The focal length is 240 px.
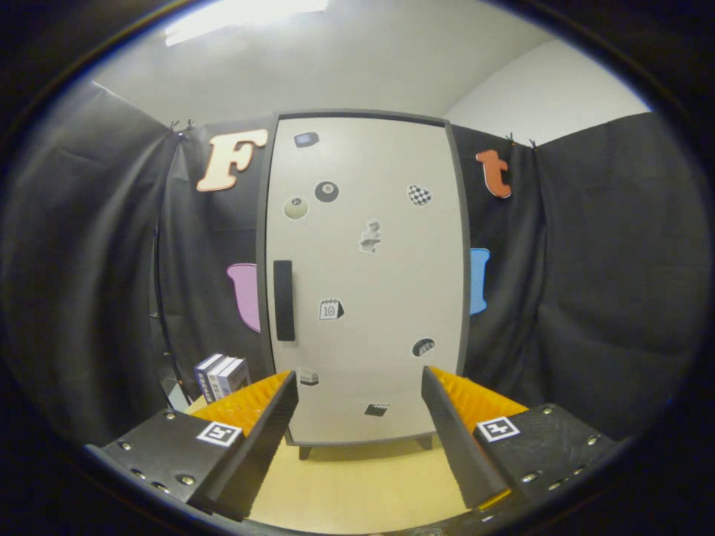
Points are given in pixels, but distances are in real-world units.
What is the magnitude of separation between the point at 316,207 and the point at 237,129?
2.717 feet

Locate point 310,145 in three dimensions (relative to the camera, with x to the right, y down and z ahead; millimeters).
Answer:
(-87, -259, 391)

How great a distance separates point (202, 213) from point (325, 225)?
2.261 feet

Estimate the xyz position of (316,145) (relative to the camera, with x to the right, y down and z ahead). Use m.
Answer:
(-0.076, -0.258, 0.392)

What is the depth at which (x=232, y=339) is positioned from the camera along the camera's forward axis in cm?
78.7

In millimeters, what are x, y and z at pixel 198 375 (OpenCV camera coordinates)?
(-453, 341, 517)

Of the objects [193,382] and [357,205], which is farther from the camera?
[193,382]

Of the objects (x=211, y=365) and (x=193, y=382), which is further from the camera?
(x=193, y=382)

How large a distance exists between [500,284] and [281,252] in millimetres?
931

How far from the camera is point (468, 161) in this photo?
89.6cm

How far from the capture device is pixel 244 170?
0.79m

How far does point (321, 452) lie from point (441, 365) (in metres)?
0.48

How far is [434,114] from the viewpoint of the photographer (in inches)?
81.06

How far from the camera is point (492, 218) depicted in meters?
0.92

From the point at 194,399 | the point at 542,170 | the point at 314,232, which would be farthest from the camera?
the point at 542,170

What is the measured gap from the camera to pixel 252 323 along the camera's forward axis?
2.586 ft

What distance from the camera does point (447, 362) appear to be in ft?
1.35

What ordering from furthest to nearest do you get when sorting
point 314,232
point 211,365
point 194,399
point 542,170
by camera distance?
point 542,170 → point 194,399 → point 211,365 → point 314,232

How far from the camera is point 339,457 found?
18.79 inches

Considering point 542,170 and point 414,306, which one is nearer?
point 414,306

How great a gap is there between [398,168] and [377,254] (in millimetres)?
184

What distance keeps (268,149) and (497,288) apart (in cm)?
100.7

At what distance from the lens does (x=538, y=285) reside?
925 mm
